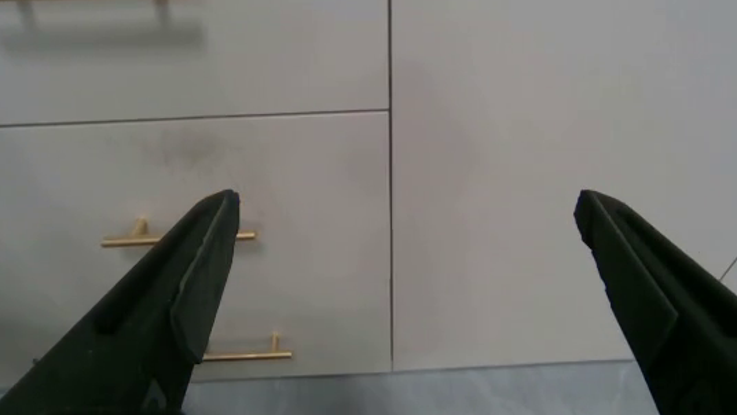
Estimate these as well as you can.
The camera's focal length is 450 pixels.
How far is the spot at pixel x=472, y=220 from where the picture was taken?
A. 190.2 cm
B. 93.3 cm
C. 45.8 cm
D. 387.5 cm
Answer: C.
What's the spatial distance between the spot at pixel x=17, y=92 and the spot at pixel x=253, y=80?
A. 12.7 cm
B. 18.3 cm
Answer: B.
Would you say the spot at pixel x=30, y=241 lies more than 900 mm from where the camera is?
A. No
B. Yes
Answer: A.
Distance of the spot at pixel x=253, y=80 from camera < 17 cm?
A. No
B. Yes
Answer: A.
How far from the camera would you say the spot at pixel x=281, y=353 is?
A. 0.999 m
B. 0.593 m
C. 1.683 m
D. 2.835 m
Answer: B.
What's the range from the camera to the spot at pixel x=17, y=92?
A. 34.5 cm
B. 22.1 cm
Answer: A.
